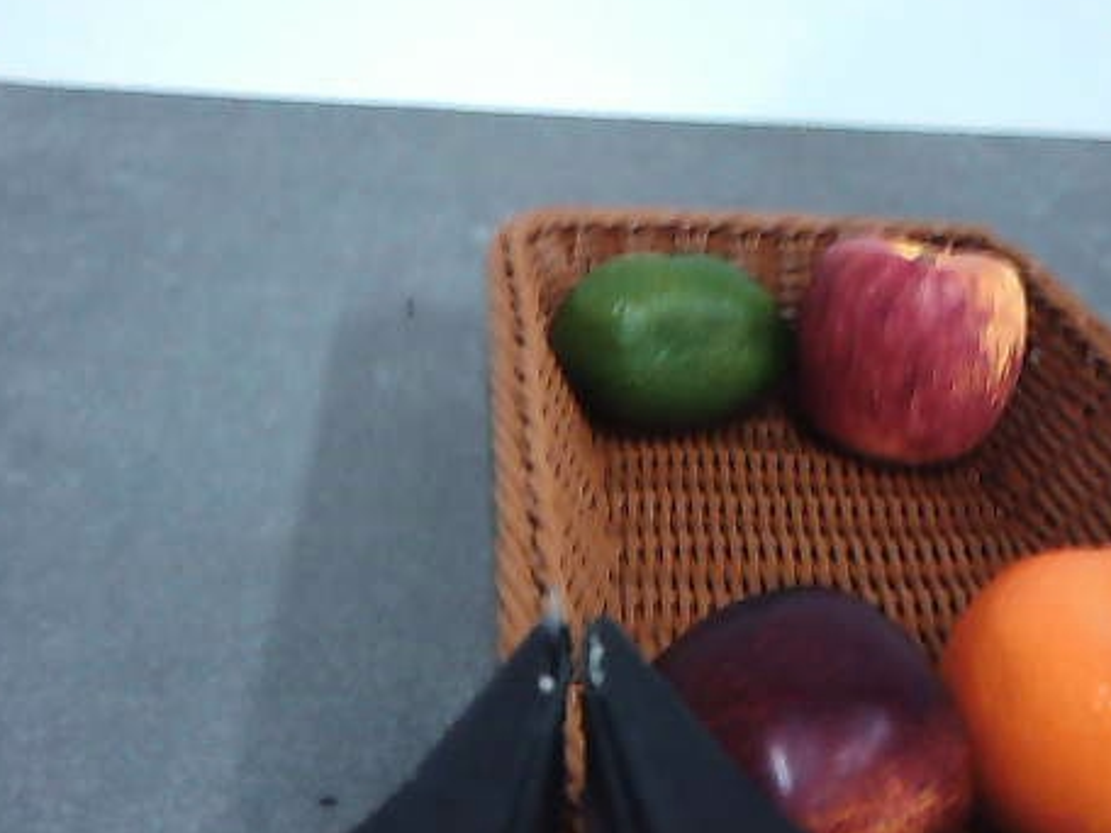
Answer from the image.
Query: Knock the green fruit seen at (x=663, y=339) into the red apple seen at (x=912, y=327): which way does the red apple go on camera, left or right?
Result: right
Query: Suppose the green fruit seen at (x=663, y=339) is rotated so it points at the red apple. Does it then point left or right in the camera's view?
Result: right
